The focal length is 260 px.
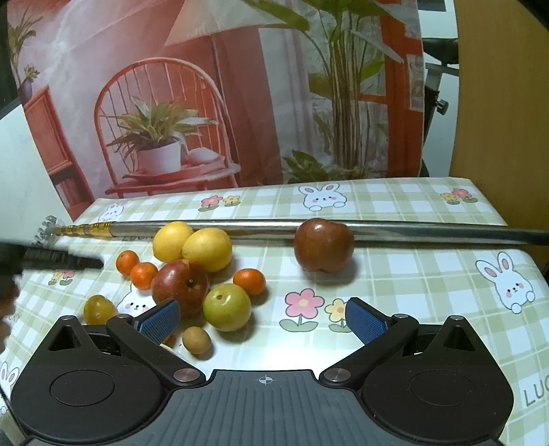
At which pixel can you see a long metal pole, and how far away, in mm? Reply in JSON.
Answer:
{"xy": [411, 230], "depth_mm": 282}

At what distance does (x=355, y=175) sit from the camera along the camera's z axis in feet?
2.076

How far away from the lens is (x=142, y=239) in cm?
40.7

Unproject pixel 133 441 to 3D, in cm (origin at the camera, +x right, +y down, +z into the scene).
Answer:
(-2.4, 3.8, 3.2)

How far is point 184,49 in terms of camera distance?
459 millimetres

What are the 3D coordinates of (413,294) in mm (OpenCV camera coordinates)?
(162, 59, 239)

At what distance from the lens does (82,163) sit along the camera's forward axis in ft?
2.175

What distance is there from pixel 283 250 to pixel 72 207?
88.2 cm

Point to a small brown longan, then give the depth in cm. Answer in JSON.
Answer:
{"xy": [196, 340], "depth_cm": 22.6}

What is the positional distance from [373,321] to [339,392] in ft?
0.199

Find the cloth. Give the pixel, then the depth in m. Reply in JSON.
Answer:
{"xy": [68, 300], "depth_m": 0.319}

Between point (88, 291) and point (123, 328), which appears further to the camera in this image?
point (88, 291)

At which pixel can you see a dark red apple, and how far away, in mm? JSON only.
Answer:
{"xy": [324, 245], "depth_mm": 255}

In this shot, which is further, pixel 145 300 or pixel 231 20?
pixel 231 20

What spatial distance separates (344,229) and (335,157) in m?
0.419

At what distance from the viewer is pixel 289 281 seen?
11.40 inches

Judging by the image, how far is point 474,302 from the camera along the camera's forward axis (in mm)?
208

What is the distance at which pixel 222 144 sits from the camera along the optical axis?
2.063 ft

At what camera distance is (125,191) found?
0.737 metres

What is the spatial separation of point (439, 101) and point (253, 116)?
0.637 metres

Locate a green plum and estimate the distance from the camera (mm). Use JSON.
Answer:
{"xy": [226, 307], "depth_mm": 231}

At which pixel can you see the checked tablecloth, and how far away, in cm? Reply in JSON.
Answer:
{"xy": [411, 281], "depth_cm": 25.2}

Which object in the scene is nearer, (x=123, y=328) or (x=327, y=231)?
(x=123, y=328)
